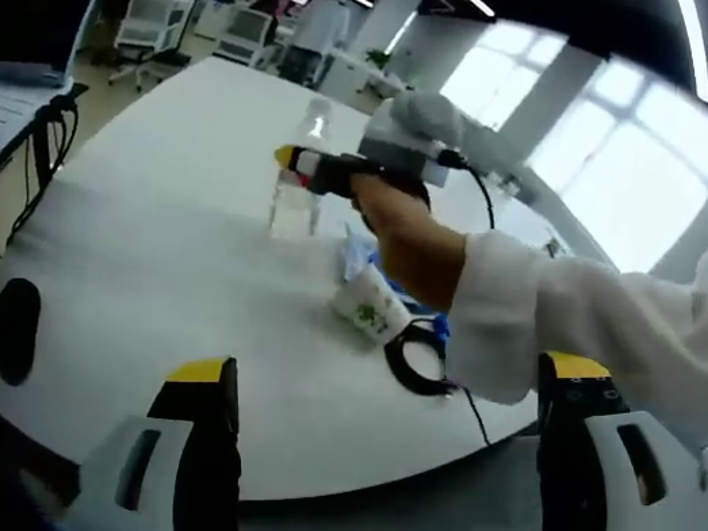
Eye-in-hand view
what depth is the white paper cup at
308 mm
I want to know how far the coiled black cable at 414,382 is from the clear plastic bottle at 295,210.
250 mm
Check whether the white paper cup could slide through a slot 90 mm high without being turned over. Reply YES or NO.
YES
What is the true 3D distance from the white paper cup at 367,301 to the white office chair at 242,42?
2711 mm
